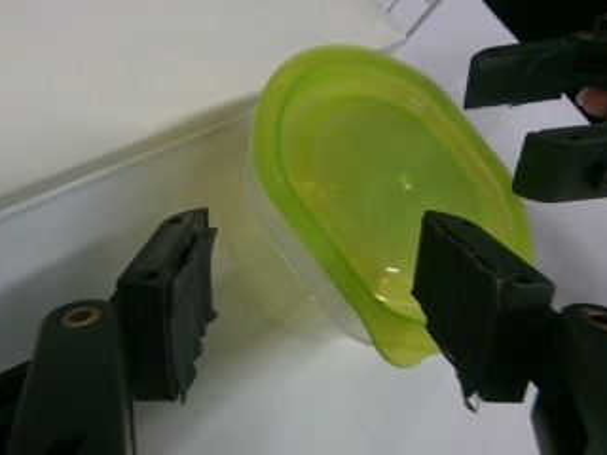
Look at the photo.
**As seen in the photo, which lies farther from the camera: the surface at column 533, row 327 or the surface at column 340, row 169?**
the surface at column 340, row 169

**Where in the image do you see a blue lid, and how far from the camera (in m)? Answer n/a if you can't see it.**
n/a

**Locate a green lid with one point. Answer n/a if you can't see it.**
column 387, row 181

